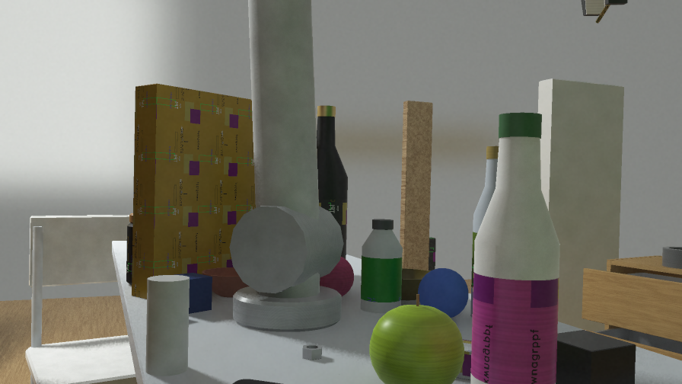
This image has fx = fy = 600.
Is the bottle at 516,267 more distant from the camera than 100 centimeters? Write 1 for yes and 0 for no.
0
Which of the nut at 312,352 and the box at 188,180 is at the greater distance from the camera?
box
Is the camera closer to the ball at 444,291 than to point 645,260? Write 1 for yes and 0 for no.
1
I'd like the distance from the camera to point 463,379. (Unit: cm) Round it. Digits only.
55
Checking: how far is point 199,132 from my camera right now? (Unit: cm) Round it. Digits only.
93
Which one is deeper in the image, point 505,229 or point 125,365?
point 125,365
